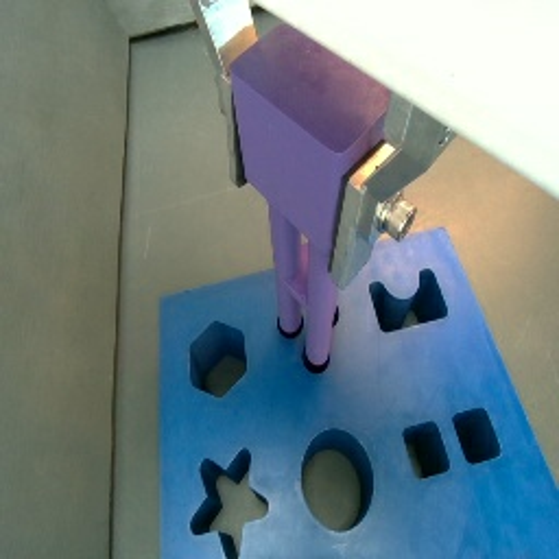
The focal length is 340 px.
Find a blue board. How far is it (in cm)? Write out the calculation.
Pixel: (429, 415)
Endpoints: (160, 394), (514, 394)
Span in the image = 514 − 160 = 354 px
Physical span ≈ 23.1 cm
Depth = focal length × physical span ÷ span in the image = 340 × 23.1 ÷ 354 = 22.2 cm
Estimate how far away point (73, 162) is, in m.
0.334
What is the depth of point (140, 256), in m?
0.341
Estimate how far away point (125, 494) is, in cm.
25.4
